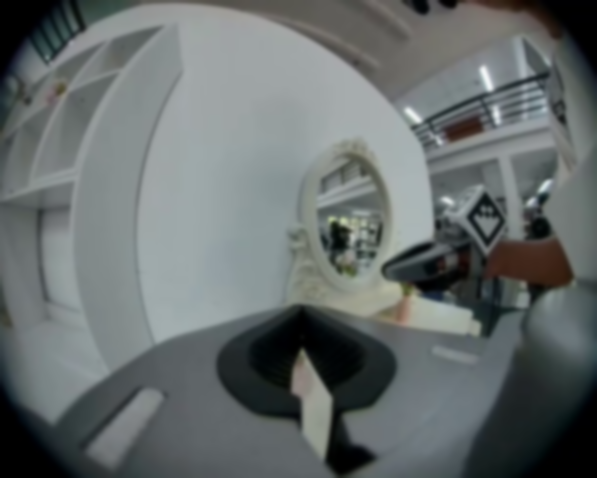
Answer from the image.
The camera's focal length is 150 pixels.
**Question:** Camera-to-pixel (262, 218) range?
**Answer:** I'd estimate 487 mm.

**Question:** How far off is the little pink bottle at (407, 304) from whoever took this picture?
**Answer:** Approximately 527 mm.

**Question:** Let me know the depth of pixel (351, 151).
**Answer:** Close to 574 mm.

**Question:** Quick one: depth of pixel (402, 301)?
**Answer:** Maybe 541 mm.

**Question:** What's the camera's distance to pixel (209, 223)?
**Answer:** Around 423 mm.

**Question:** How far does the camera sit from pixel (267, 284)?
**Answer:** Looks like 497 mm.

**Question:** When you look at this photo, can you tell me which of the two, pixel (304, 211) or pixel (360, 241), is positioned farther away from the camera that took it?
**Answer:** Pixel (360, 241) is deeper.

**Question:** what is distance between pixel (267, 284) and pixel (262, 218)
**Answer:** Around 227 mm.

